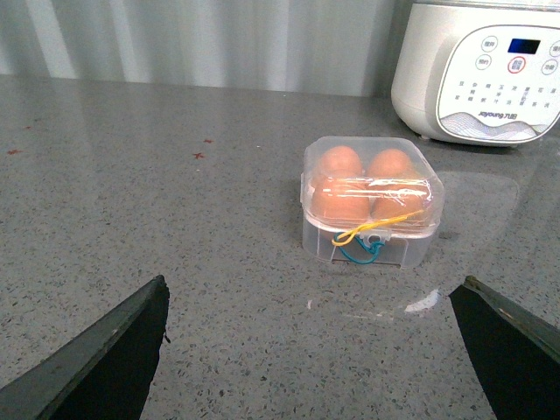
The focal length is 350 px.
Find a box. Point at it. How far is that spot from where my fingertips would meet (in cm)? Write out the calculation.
Where the fingertips would meet: at (309, 289), depth ≈ 10.2 cm
Box: at (372, 192), depth ≈ 23.6 cm
Ahead = object depth − fingertip depth = 23.6 − 10.2 = 13.4 cm
Right of the fingertips ≈ 5.4 cm
Down from the fingertips ≈ -3.7 cm
Total distance = √(ahead² + right² + down²) = √(13.4² + 5.4² + (-3.7)²) = 14.9 cm
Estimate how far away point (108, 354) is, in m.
0.07
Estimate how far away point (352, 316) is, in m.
0.21
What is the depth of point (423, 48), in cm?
43.6
